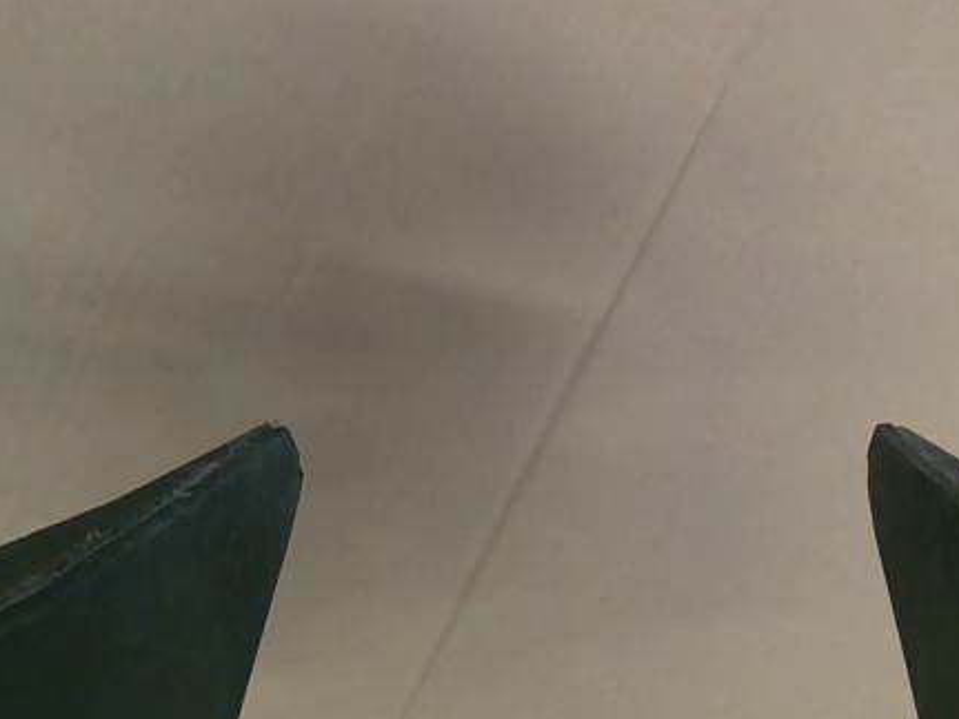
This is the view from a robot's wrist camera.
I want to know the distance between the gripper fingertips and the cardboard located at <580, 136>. Close to 7.3 cm.
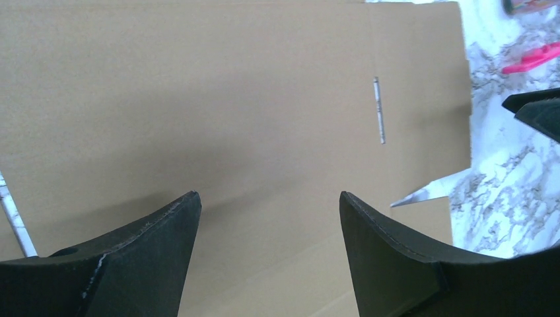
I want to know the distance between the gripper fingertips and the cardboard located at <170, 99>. Close to 8.3 cm.
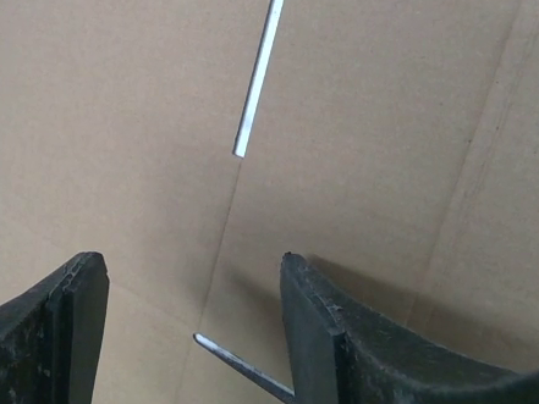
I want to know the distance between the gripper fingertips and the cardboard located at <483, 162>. Close to 7.8 cm.
